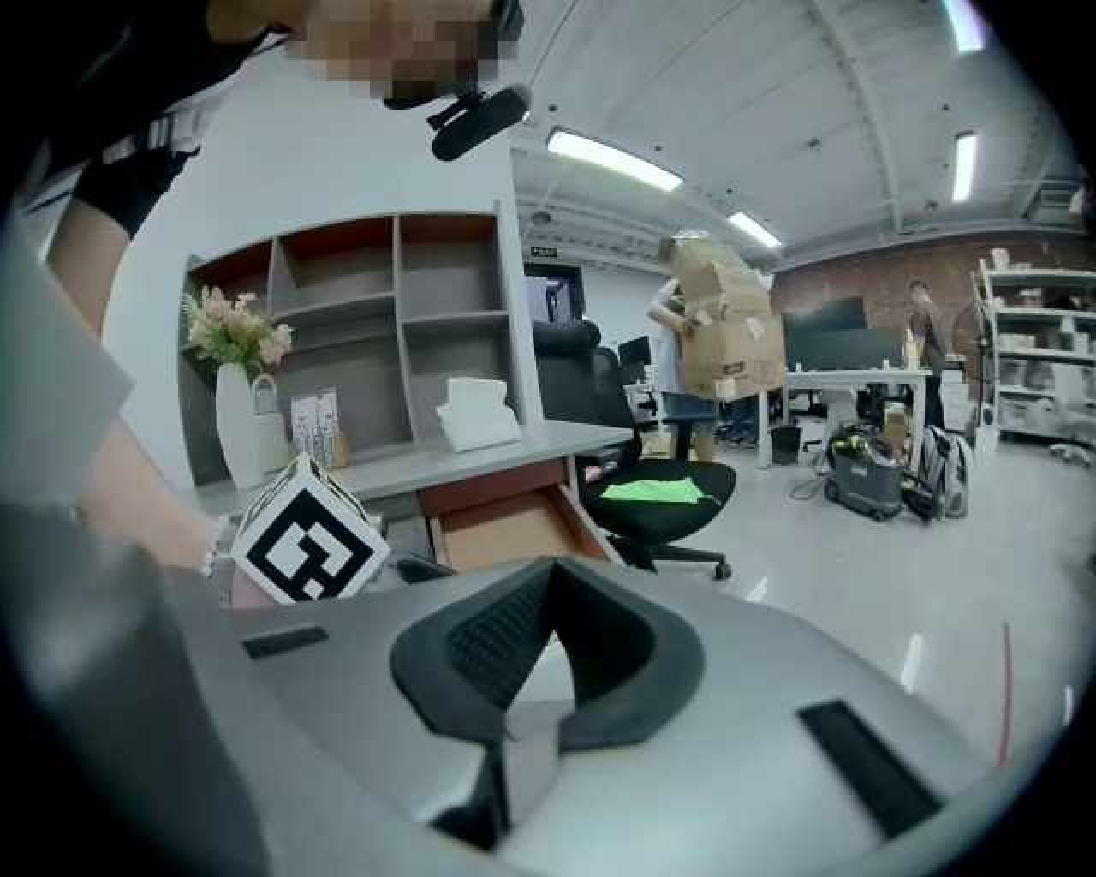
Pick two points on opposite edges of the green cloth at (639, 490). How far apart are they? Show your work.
Real size ≈ 29.5 cm
Edge pixels: (605, 490), (701, 490)
Apparent size = 701 − 605 = 96 px
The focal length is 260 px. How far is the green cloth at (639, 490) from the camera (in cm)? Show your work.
Distance from the camera = focal length × real size / apparent size = 260 × 29.5 / 96 = 79.9 cm
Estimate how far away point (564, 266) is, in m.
3.404
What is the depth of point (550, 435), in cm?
40.3
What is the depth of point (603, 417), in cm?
109.2
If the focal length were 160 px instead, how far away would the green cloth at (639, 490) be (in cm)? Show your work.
Distance from the camera = focal length × real size / apparent size = 160 × 29.5 / 96 = 49.2 cm
